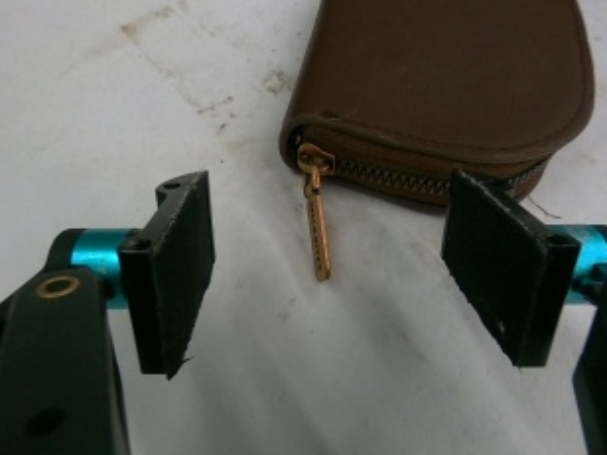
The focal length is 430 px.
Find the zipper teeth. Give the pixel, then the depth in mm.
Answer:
[410,178], 119 mm

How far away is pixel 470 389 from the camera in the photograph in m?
0.106

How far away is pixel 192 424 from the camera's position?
10.0 cm

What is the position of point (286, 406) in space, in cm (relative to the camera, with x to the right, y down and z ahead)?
(-0.4, 4.3, 10.3)

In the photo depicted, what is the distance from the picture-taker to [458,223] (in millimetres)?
87

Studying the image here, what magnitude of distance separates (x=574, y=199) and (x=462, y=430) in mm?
80

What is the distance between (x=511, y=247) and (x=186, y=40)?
5.82 inches

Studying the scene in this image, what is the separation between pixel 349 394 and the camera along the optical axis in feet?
0.343

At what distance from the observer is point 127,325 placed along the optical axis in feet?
0.294

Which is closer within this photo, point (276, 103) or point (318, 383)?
point (318, 383)

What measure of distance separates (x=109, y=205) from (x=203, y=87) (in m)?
0.056

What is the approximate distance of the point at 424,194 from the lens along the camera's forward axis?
12.2 cm

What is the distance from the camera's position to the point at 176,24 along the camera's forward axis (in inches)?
6.82

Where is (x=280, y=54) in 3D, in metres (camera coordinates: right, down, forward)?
(-0.009, -0.066, 0.162)

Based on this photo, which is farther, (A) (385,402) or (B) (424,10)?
(B) (424,10)

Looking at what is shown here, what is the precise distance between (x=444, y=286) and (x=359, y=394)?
3.8 centimetres

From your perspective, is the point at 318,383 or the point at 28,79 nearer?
the point at 318,383

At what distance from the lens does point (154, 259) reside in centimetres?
6.0
